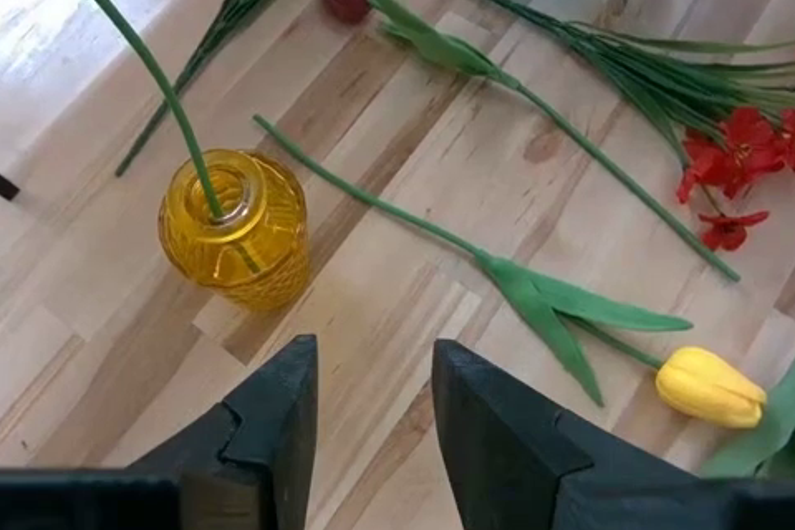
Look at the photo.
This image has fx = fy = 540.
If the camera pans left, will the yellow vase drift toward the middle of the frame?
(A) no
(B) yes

(B) yes

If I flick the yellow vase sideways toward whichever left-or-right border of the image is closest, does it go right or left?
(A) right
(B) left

(B) left

